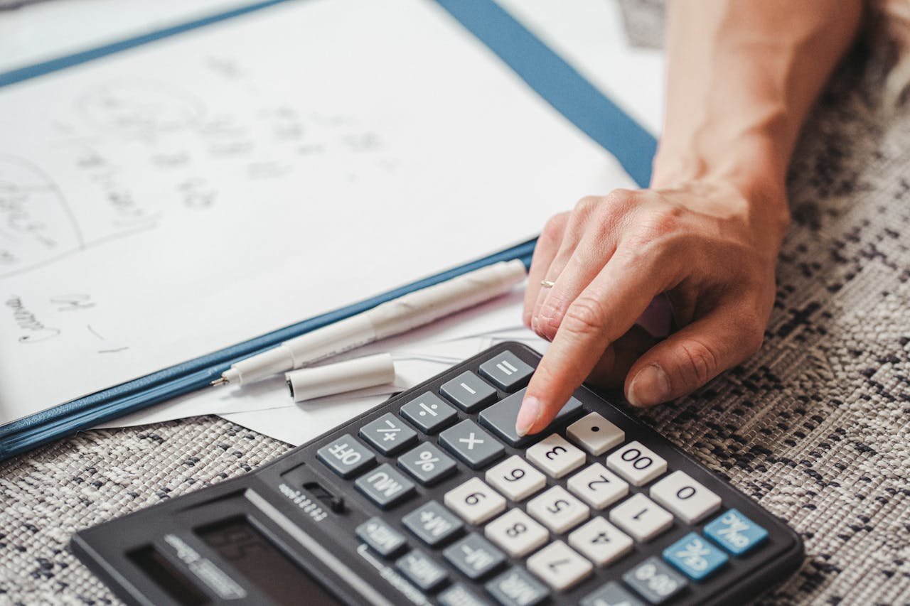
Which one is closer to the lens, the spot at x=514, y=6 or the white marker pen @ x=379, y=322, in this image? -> The white marker pen @ x=379, y=322
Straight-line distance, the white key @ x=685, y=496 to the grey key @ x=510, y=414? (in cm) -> 5.5 cm
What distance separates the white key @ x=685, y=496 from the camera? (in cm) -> 38.7 cm
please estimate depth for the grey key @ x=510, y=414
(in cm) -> 41.3 cm
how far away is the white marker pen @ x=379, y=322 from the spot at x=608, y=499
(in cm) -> 10.6 cm
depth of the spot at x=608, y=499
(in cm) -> 38.8 cm
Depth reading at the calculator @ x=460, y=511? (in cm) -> 38.4 cm
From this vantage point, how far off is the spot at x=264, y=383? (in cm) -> 44.7 cm
